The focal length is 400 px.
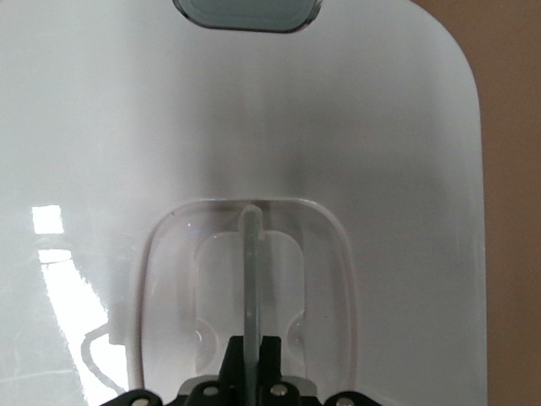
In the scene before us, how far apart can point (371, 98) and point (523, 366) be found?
311mm

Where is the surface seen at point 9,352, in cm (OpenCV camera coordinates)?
(-10.4, 6.0, 15.8)

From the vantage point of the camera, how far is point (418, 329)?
19.0cm

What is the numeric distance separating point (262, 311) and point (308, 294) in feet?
0.074

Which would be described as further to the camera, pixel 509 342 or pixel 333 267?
pixel 509 342

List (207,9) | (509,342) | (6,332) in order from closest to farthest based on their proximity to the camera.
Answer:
(6,332) → (207,9) → (509,342)

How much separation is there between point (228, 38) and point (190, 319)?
5.05 inches

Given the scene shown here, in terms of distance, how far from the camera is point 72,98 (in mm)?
174

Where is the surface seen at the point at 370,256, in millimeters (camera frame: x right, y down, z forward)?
(48, 25, 189)

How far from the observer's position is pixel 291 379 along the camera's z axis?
0.132 metres

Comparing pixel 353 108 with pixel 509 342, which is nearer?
pixel 353 108

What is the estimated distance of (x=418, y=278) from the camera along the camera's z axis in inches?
7.53

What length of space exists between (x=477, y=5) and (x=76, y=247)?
380 millimetres

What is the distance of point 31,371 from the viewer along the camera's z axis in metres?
0.160

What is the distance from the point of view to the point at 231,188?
183 millimetres

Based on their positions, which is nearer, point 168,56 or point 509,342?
point 168,56

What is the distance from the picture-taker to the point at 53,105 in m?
0.171

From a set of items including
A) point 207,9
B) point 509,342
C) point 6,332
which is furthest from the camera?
point 509,342

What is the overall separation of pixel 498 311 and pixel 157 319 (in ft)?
1.019

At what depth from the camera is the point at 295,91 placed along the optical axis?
0.615 feet

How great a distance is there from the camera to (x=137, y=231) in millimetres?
176

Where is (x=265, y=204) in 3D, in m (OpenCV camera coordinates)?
(-0.002, 0.001, 0.185)

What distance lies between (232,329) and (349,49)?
0.141 meters
